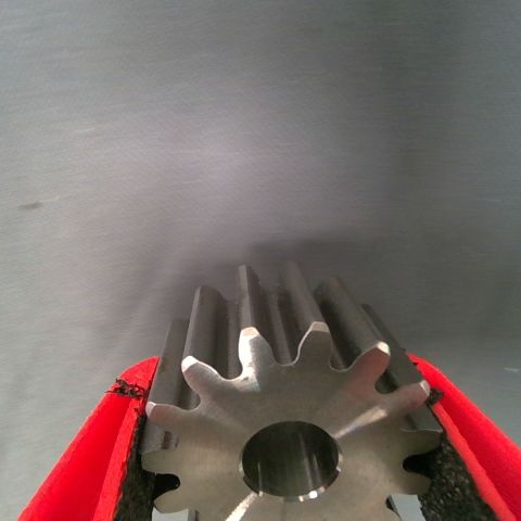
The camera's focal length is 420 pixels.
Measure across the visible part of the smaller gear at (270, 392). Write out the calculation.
True size ~ 4.6 cm
Edge pixels: (151, 392), (428, 392)
Size in pixels = 428 - 151 = 277 px
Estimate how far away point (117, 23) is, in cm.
8.6
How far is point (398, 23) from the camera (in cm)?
9.2
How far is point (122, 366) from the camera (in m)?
0.118
